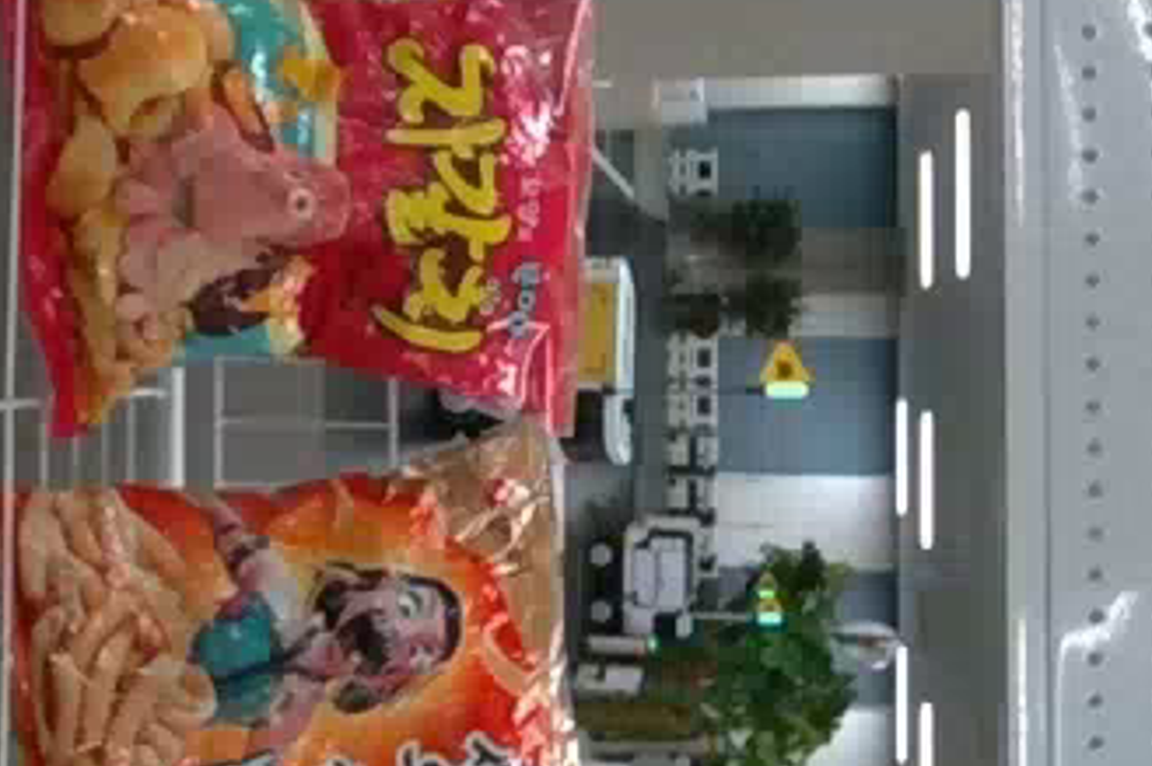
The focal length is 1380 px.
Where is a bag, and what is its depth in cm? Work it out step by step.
Position in the image: (306, 680)
Endpoints: (15, 730), (564, 659)
Apparent size = √((564 - 15)² + (730 - 659)²) = 554 px
True size ≈ 20.4 cm
Distance from the camera = focal length · true size / apparent size = 1380 · 20.4 / 554 = 50.8 cm
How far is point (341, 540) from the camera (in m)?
0.498
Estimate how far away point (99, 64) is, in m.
0.457
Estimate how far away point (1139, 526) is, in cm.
52.1
